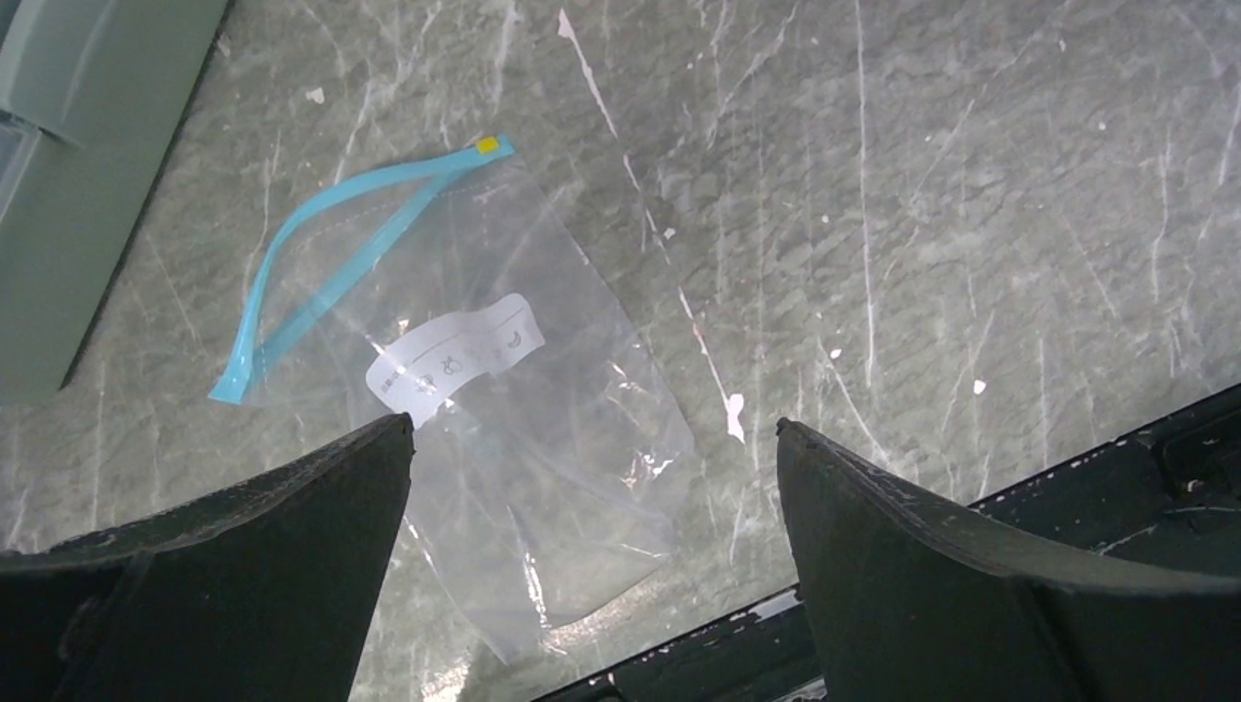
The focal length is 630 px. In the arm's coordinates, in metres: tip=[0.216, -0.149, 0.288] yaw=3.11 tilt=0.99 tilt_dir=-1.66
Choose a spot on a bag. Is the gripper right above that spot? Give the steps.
Bag: at (441, 328)
Where the gripper would land: (573, 423)
Gap right in the image ≈ -0.071 m
Gap up in the image ≈ 0.048 m
Image right, in the arm's axes = (cos(yaw), sin(yaw)) = (cos(3.11), sin(3.11)) = (-1.000, 0.032)
Image up, in the arm's axes = (-sin(yaw), cos(yaw)) = (-0.032, -1.000)
Move = gap right × image right + gap up × image up = -0.071 × (-1.000, 0.032) + 0.048 × (-0.032, -1.000) = (0.069, -0.050) m
Target = tip + move = (0.216, -0.149) + (0.069, -0.050) = (0.285, -0.199) m
Length of the move = √(0.069² + (-0.050)²) = 0.085 m
Lined up (within 0.02 m)? 0.085 ≥ 0.02, so no
